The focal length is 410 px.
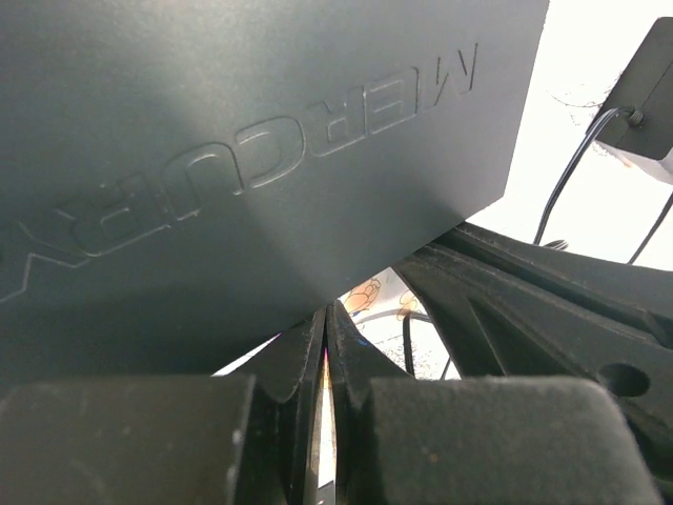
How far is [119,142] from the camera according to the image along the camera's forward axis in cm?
5.7

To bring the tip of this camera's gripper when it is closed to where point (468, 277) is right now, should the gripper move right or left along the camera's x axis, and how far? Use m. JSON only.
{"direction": "right", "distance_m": 0.044}

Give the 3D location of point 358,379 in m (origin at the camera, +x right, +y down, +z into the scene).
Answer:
(0.006, 0.023, 0.076)

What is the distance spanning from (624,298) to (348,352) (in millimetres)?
74

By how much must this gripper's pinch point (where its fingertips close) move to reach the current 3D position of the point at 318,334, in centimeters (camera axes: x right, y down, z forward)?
(-0.1, 0.2, -4.4)

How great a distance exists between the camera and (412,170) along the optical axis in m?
0.098

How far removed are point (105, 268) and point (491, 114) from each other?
9.3cm

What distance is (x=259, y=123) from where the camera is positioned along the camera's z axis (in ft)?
0.219

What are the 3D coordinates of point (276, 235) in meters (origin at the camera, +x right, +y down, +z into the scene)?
(-0.011, -0.004, 0.084)

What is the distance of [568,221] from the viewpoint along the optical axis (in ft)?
0.863

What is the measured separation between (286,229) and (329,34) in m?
0.037

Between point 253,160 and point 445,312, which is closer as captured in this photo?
point 253,160

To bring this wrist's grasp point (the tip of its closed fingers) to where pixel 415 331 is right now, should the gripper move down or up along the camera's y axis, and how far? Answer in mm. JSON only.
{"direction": "down", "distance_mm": 21}

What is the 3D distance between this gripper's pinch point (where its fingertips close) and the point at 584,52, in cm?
14.8

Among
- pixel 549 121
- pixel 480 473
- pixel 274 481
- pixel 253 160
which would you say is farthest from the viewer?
pixel 549 121

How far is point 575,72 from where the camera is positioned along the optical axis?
0.561 feet

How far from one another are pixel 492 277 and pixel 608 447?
96 millimetres

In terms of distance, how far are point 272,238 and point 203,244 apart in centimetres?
1.5

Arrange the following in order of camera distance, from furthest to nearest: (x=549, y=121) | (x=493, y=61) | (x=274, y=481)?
1. (x=549, y=121)
2. (x=493, y=61)
3. (x=274, y=481)

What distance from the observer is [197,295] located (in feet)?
0.266

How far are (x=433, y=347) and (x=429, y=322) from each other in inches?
1.16

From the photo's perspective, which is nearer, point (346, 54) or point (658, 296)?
point (346, 54)

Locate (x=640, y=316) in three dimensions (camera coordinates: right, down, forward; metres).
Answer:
(0.078, 0.015, 0.102)

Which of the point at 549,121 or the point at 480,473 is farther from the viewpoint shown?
the point at 549,121

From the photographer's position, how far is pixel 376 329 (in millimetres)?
189

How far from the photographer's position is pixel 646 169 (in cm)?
21.6

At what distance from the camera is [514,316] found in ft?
0.373
